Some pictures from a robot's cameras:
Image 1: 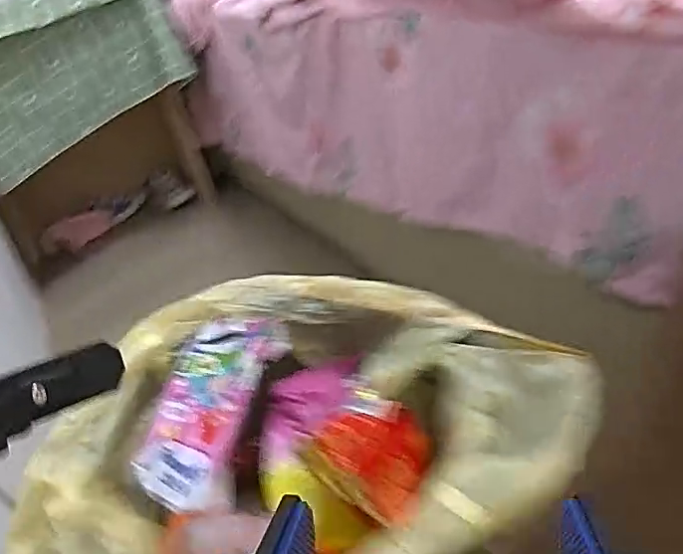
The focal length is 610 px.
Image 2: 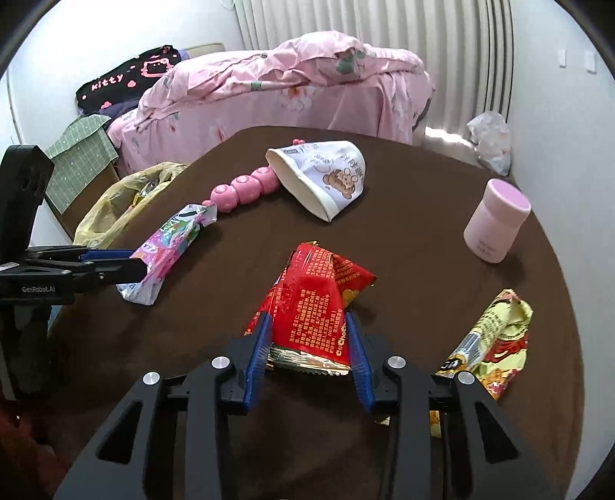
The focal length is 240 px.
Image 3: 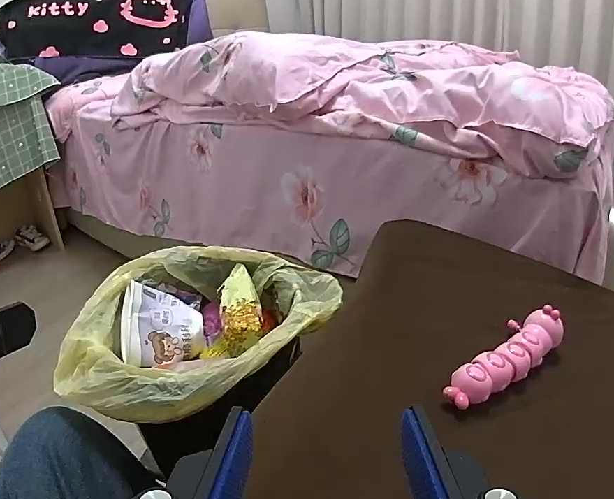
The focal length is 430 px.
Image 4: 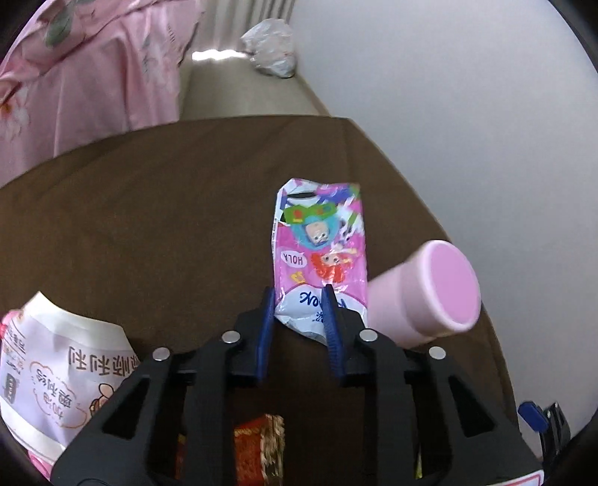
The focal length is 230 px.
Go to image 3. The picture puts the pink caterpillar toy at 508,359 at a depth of 29.6 cm.
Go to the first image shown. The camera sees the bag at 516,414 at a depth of 25.7 cm.
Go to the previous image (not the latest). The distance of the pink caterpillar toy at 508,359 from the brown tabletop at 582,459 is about 9.8 cm.
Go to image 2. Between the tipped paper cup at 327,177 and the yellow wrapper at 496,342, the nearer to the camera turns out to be the yellow wrapper.
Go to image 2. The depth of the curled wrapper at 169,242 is 17.4 cm.
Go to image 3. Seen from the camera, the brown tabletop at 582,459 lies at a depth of 23.6 cm.
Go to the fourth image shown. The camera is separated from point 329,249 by 14.2 cm.
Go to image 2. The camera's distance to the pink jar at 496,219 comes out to 15.6 cm.
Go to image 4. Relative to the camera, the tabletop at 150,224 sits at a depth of 12.4 cm.
